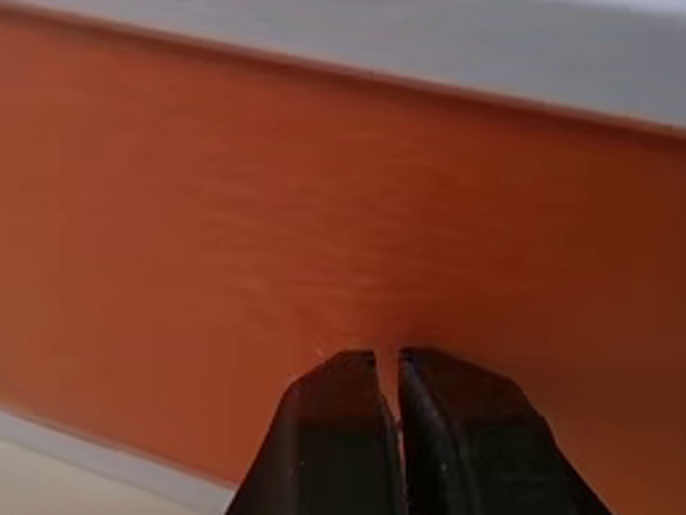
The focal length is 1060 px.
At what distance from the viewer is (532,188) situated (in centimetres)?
8.4

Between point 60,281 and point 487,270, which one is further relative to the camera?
point 60,281

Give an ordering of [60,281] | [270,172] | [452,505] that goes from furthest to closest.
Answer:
1. [60,281]
2. [270,172]
3. [452,505]

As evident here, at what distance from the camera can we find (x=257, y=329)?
111mm

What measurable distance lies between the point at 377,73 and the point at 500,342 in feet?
0.092

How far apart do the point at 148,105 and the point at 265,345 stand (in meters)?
0.030

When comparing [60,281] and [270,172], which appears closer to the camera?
[270,172]

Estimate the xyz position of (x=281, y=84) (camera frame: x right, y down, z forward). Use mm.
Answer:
(-5, -14, 87)

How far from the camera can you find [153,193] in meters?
0.103

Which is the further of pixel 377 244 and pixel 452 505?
pixel 377 244

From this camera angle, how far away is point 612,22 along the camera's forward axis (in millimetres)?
74

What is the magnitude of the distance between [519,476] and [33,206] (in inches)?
2.58

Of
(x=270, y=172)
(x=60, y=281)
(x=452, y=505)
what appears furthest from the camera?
(x=60, y=281)

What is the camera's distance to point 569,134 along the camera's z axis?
0.080m

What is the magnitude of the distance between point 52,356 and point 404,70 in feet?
0.252

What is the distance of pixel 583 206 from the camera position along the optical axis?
84 mm

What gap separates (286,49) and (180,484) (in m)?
0.090

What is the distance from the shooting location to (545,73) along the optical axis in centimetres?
7.8

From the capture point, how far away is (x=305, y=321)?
0.349 feet

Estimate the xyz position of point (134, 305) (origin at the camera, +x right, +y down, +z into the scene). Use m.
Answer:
(-0.024, 0.006, 0.119)

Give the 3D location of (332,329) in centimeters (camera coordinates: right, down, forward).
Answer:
(-0.1, 0.7, 10.5)

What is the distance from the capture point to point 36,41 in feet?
0.314

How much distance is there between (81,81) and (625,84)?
4.9cm
